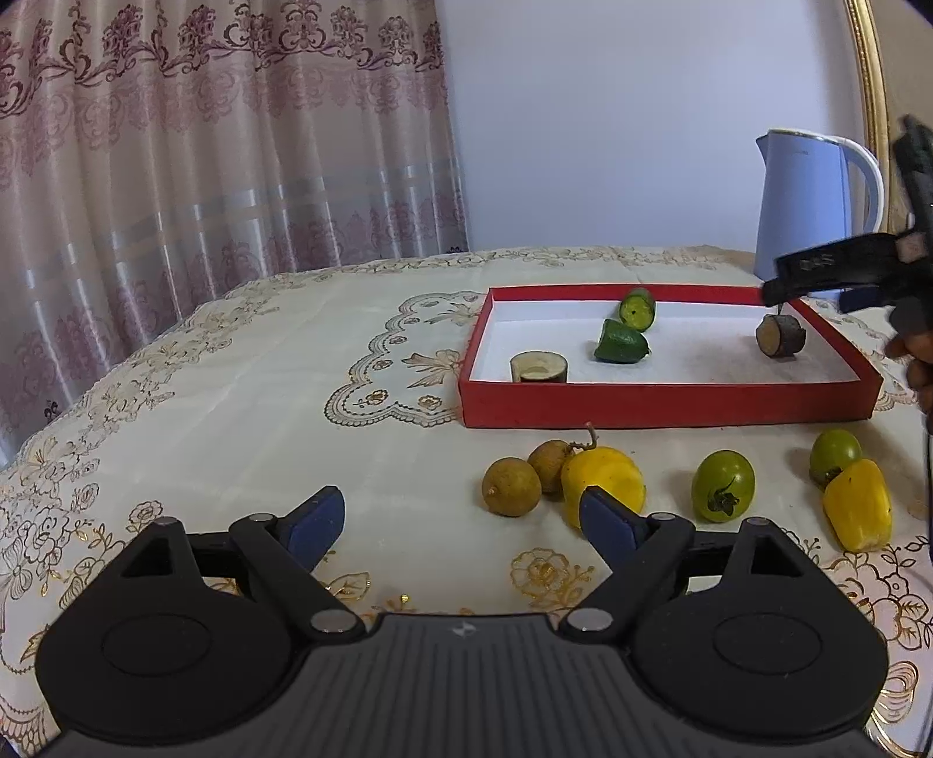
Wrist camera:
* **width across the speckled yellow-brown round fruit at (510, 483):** 0.028 meters
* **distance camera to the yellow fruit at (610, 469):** 0.188 meters
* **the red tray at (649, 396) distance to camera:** 0.240 meters
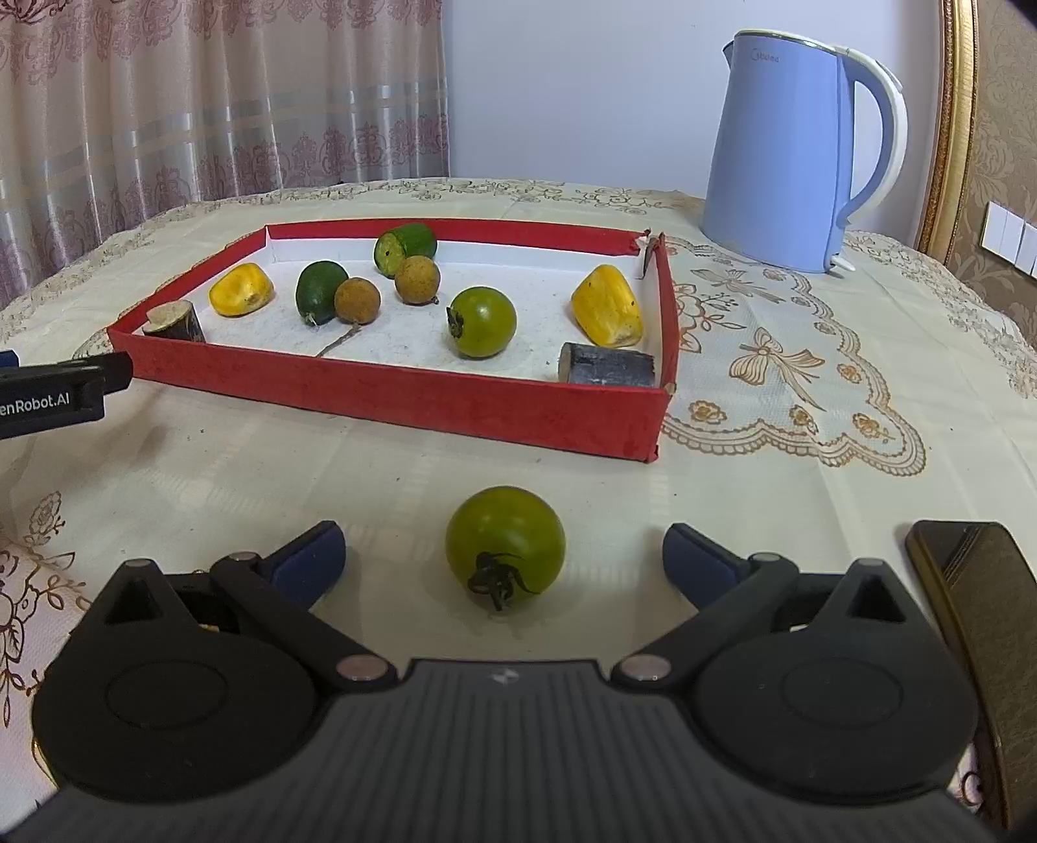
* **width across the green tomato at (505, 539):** 0.034 meters
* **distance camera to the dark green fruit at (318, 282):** 0.266 meters
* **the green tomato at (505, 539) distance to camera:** 0.128 meters
